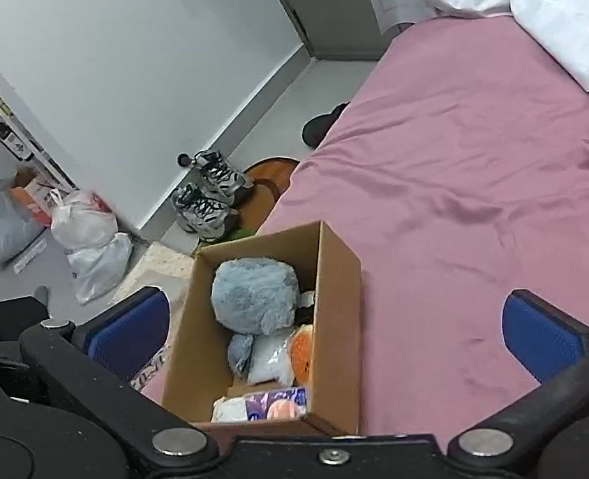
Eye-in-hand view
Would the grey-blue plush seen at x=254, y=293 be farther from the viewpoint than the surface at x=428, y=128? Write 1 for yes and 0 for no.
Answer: 0
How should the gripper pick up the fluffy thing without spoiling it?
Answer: Close gently around its middle and lift it straight up, so the soft fur isn't pulled or snagged.
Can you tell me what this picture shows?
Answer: A gripper's two blue-padded fingers reach over a bed with a pink sheet, beside an open cardboard box holding a fluffy item and other things, with shoes and plastic bags on the floor beyond.
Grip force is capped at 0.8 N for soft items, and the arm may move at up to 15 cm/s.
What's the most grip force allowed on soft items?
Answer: The grip force for soft items is capped at 0.8 N.
